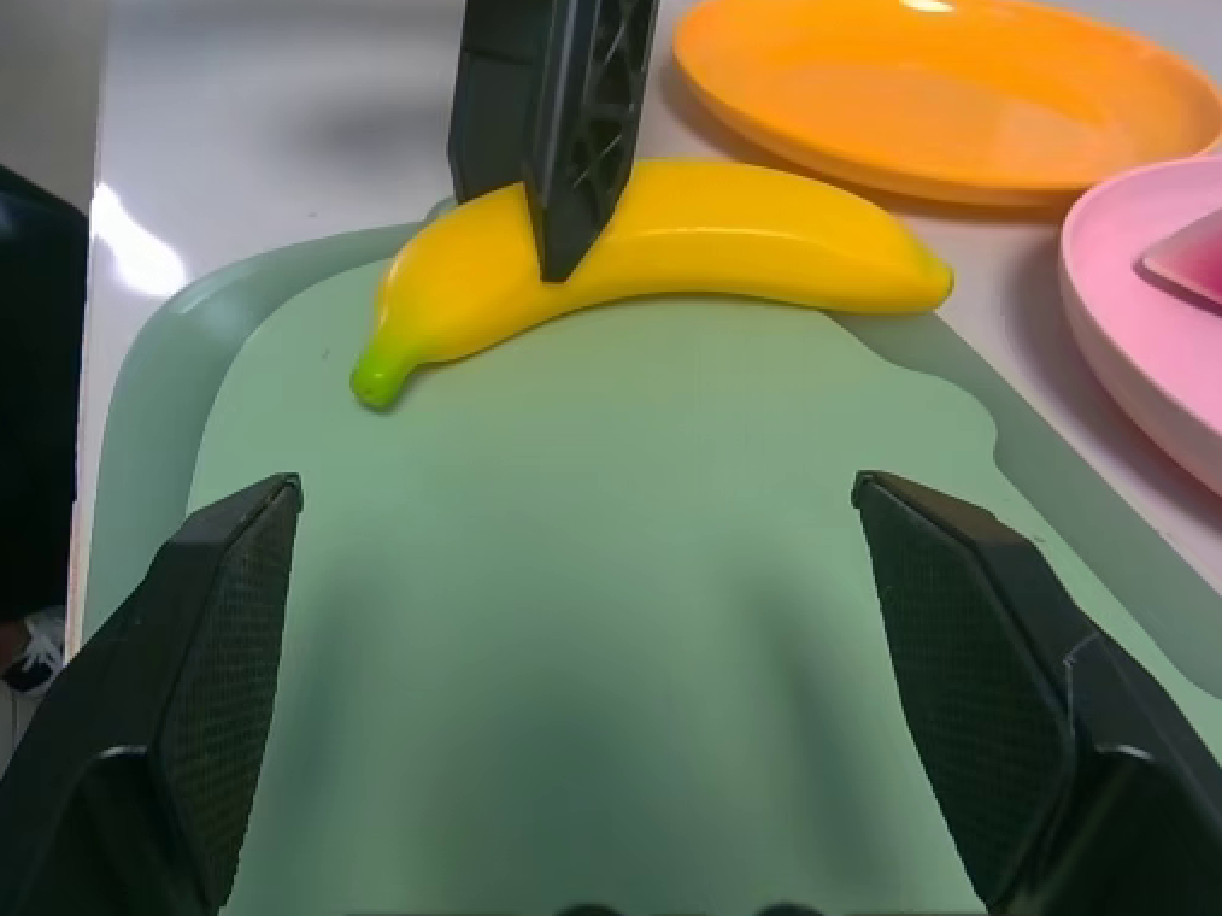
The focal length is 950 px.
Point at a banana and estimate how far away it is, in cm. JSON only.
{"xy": [697, 227], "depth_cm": 24.8}
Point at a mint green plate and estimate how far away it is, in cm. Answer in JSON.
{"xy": [586, 656], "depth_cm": 17.8}
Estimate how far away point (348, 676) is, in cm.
17.4
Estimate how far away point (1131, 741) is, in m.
0.076
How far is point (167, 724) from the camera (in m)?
0.080
